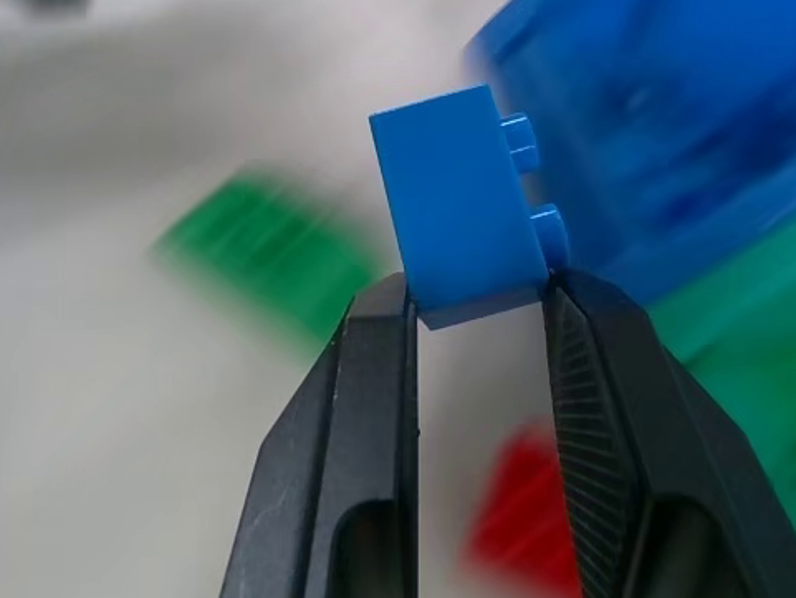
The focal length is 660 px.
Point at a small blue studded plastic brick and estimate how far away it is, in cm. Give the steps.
Pixel: (480, 250)
Opposite edges: (441, 96), (501, 309)
Size in the image = √((501 − 441)² + (309 − 96)²) = 221 px
True size ≈ 3.4 cm
Distance from the camera = focal length × true size ÷ size in the image = 660 × 3.4 ÷ 221 = 10.2 cm
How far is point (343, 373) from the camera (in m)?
0.07
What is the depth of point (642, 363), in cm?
6.9
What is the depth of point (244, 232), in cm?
19.3
